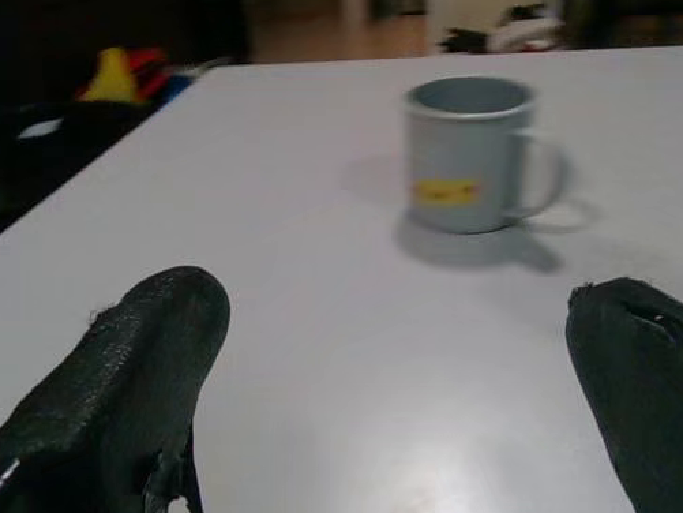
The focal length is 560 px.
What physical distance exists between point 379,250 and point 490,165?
0.085m

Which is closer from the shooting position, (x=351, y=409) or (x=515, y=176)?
(x=351, y=409)

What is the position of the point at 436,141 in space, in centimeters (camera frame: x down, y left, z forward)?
(-6.6, -5.5, 31.9)

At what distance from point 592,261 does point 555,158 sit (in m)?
0.113

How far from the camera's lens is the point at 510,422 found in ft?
0.767

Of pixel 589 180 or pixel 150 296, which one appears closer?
pixel 150 296

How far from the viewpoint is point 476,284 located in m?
0.314

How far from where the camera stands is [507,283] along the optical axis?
313 mm

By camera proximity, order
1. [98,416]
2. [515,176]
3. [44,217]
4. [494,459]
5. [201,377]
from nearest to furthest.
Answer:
[98,416]
[201,377]
[494,459]
[515,176]
[44,217]

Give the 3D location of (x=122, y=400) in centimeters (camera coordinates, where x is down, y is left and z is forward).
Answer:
(1.7, 2.5, 6.5)

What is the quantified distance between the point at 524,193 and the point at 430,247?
3.30 inches

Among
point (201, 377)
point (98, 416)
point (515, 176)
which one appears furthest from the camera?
point (515, 176)

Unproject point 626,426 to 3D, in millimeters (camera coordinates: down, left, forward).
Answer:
(25, -43, 82)

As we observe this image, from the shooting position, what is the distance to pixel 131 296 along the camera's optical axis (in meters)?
0.080

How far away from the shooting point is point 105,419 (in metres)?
0.062

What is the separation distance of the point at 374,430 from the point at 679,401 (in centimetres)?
18.1

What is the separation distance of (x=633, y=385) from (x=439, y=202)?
267mm

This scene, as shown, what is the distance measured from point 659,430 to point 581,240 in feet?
0.943

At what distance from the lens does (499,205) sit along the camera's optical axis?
0.335m

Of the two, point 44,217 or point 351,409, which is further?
point 44,217

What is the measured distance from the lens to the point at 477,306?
0.299 metres

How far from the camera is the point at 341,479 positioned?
0.728 feet

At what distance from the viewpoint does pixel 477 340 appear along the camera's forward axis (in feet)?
0.910
